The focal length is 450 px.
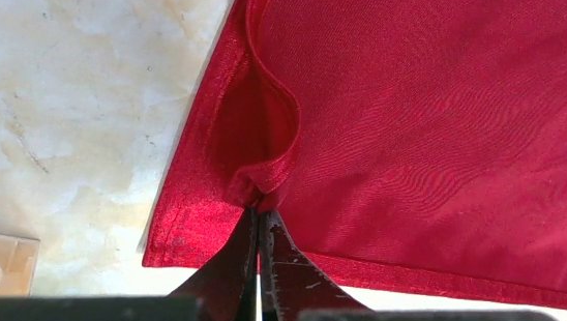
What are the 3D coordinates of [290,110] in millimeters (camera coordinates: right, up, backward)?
(2, 15, -138)

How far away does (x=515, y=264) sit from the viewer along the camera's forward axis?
0.238 meters

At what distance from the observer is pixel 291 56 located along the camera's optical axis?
0.127 m

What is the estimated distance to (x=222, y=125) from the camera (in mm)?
136

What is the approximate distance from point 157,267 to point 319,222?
66 mm

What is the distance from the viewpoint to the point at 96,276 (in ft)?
0.566

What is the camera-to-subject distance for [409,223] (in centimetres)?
19.1

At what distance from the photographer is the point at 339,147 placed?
15.3cm

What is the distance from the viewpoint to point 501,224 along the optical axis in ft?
0.689

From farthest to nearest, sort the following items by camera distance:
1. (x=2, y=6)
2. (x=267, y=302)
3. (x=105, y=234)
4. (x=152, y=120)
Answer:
1. (x=105, y=234)
2. (x=152, y=120)
3. (x=2, y=6)
4. (x=267, y=302)

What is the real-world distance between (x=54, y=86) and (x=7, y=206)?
0.050 meters

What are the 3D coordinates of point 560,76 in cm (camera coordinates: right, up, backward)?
(9.5, 2.9, -15.8)

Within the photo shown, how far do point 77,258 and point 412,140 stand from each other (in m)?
0.130

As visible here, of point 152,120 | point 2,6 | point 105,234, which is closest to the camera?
point 2,6

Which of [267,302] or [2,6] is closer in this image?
[267,302]

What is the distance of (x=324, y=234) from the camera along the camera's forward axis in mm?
181

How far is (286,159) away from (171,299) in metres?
0.114

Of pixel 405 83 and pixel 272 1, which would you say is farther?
pixel 405 83

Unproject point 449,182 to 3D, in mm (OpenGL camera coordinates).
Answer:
(65, -9, -180)

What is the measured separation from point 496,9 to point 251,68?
7.4cm

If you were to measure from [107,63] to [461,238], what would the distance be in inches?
6.73

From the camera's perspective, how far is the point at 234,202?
0.512ft

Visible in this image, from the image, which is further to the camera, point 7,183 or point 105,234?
point 105,234
